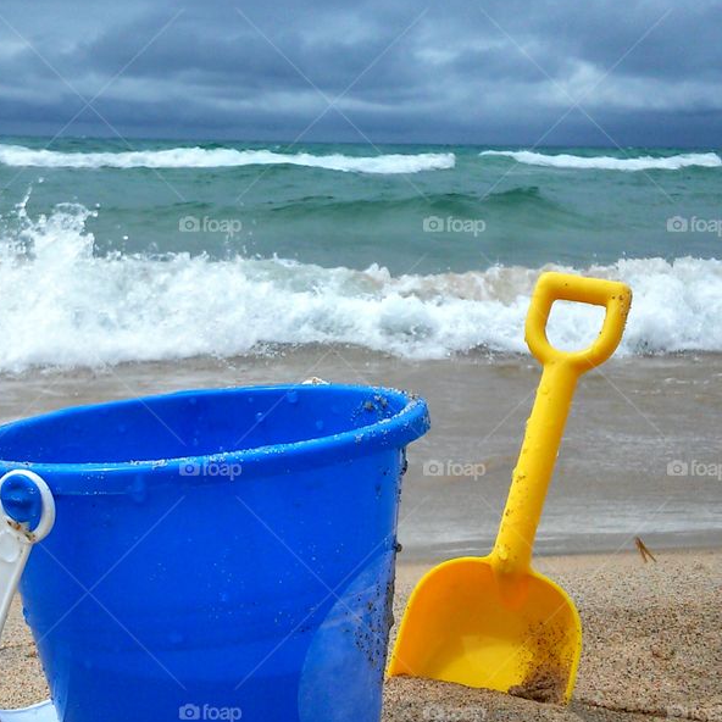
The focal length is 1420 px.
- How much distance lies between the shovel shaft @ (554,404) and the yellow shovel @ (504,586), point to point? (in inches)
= 4.1
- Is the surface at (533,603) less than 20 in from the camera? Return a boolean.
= False
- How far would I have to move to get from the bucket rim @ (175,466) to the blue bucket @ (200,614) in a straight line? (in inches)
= 2.4
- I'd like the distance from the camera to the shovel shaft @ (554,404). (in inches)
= 28.8
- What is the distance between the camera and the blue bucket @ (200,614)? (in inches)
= 21.0
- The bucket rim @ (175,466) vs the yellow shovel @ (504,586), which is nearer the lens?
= bucket rim
